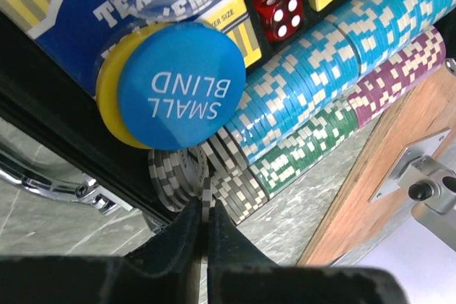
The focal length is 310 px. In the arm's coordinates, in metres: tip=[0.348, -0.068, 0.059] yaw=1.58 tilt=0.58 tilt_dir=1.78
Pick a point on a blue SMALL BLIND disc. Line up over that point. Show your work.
Blue SMALL BLIND disc: at (179, 87)
Where the gripper would land: (199, 192)
Error right in the image ≈ -0.006 m
Error up in the image ≈ 0.061 m
Image right, in the arm's axes = (cos(yaw), sin(yaw)) = (cos(1.58), sin(1.58)) = (-0.009, 1.000)
Image up, in the arm's axes = (-sin(yaw), cos(yaw)) = (-1.000, -0.009)
Move = error right · image right + error up · image up = -0.006 · (-0.009, 1.000) + 0.061 · (-1.000, -0.009) = (-0.061, -0.007) m
Goal = tip + move = (0.348, -0.068) + (-0.061, -0.007) = (0.287, -0.075) m
Distance to move = √((-0.061)² + (-0.007)²) = 0.061 m
Lined up to begin with (within 0.02 m)? 0.061 ≥ 0.02, so no
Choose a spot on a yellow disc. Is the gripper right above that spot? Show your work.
Yellow disc: at (110, 93)
Where the gripper would land: (199, 192)
Error right in the image ≈ -0.028 m
Error up in the image ≈ 0.062 m
Image right, in the arm's axes = (cos(yaw), sin(yaw)) = (cos(1.58), sin(1.58)) = (-0.009, 1.000)
Image up, in the arm's axes = (-sin(yaw), cos(yaw)) = (-1.000, -0.009)
Move = error right · image right + error up · image up = -0.028 · (-0.009, 1.000) + 0.062 · (-1.000, -0.009) = (-0.062, -0.029) m
Goal = tip + move = (0.348, -0.068) + (-0.062, -0.029) = (0.286, -0.097) m
Distance to move = √((-0.062)² + (-0.029)²) = 0.068 m
Lined up (within 0.02 m)? 0.068 ≥ 0.02, so no
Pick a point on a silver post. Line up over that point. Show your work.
Silver post: at (438, 190)
Where the gripper would land: (199, 192)
Error right in the image ≈ 0.302 m
Error up in the image ≈ -0.158 m
Image right, in the arm's axes = (cos(yaw), sin(yaw)) = (cos(1.58), sin(1.58)) = (-0.009, 1.000)
Image up, in the arm's axes = (-sin(yaw), cos(yaw)) = (-1.000, -0.009)
Move = error right · image right + error up · image up = 0.302 · (-0.009, 1.000) + (-0.158) · (-1.000, -0.009) = (0.155, 0.303) m
Goal = tip + move = (0.348, -0.068) + (0.155, 0.303) = (0.503, 0.235) m
Distance to move = √(0.155² + 0.303²) = 0.340 m
Lined up to begin with (within 0.02 m)? 0.340 ≥ 0.02, so no
